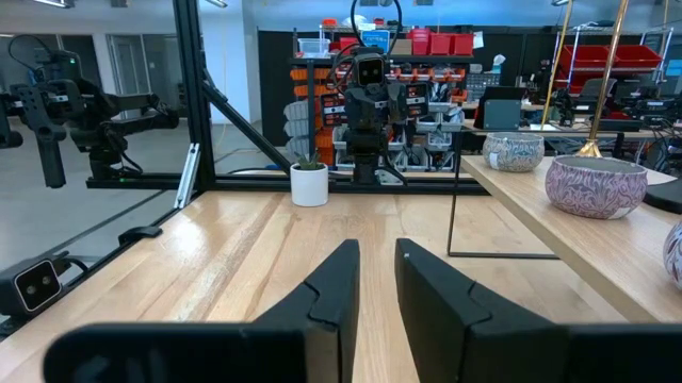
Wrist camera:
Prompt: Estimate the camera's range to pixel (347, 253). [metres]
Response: 0.092 metres

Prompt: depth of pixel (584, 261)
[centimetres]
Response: 18.9 centimetres

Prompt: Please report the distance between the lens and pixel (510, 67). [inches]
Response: 157.9 inches

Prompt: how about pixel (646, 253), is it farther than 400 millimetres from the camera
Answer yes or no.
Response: No

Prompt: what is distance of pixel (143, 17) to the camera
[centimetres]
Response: 404.5 centimetres

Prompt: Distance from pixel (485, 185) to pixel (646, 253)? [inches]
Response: 6.3 inches

